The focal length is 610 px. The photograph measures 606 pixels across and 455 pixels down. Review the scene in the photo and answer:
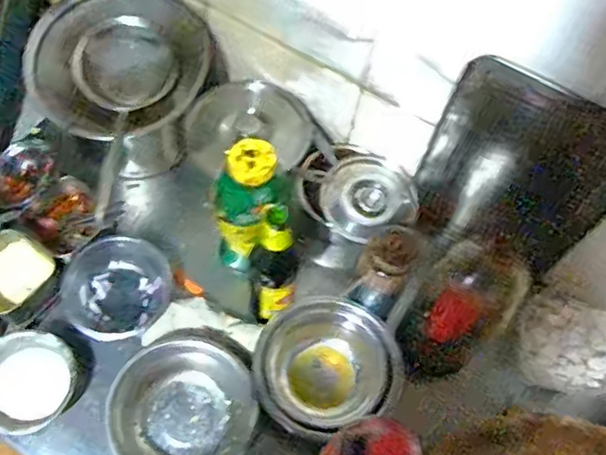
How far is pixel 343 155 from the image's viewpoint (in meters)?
0.891

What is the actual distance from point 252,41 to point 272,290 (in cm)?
33.8

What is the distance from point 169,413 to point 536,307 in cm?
50.9

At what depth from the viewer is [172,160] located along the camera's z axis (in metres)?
0.982

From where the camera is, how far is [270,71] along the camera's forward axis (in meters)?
0.860

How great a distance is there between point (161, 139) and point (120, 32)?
161 millimetres

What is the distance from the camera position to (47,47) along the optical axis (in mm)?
893

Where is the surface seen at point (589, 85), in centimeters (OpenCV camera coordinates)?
(28.4, -13.9, 64.5)

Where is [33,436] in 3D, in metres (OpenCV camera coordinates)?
(-0.351, 0.270, 0.749)

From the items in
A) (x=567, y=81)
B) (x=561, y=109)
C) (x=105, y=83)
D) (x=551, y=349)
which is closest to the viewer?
(x=567, y=81)

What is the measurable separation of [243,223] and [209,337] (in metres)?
0.174

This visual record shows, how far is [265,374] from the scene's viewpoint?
2.492 ft

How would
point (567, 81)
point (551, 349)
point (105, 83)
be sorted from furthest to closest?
point (105, 83) > point (551, 349) > point (567, 81)

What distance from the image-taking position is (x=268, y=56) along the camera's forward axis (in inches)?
33.37

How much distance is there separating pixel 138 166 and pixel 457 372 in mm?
568

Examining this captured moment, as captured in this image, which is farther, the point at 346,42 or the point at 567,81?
the point at 346,42

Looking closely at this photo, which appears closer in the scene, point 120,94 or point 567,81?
point 567,81

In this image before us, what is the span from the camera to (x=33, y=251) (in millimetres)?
874

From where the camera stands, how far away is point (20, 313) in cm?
80.1

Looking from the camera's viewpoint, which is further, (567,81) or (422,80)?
(422,80)

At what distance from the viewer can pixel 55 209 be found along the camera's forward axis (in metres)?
0.892

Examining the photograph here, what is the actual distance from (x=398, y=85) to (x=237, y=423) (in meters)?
0.478

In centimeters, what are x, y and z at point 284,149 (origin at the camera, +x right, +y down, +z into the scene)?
(-3.0, -10.7, 87.8)
